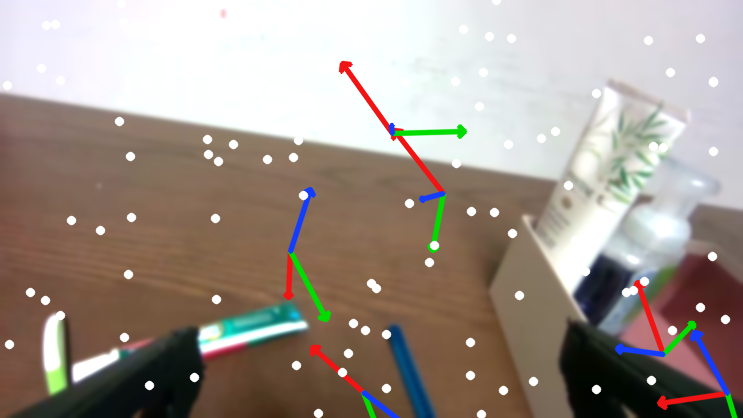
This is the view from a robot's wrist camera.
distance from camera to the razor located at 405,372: 27 cm
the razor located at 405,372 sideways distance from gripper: 2 cm to the right
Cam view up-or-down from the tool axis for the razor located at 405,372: down
